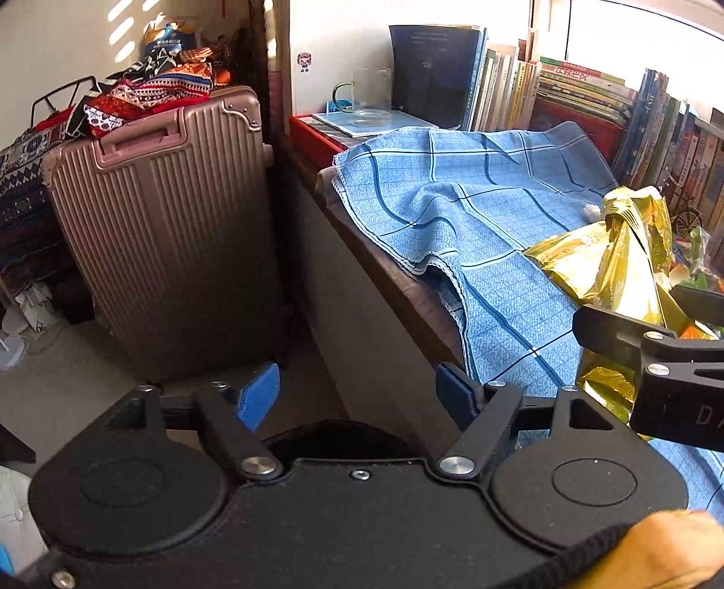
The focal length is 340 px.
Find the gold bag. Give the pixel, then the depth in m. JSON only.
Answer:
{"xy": [611, 253], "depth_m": 0.140}

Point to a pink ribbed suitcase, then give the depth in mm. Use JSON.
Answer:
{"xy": [167, 235], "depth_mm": 610}

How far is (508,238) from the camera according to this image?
353 millimetres

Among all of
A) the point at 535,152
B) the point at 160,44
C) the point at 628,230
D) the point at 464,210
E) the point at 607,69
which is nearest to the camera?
the point at 628,230

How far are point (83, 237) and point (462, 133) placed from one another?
74.2 centimetres

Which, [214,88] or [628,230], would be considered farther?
[214,88]

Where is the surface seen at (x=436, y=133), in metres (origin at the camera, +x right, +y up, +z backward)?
(0.105, 0.208, -0.422)

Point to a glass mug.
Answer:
[369, 97]

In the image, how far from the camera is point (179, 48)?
0.83m

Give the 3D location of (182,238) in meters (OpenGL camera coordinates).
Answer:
(-0.369, 0.098, -0.630)

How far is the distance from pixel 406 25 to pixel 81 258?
2.718 feet

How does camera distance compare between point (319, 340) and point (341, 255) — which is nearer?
point (341, 255)

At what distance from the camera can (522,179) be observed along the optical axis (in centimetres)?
50.2

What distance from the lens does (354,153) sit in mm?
381

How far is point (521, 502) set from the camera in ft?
0.15

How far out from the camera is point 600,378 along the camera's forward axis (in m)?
0.12

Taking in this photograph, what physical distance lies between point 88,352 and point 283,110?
43.43 inches

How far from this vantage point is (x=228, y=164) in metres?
0.58

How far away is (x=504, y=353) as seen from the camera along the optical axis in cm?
23.2

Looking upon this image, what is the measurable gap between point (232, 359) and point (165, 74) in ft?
2.48
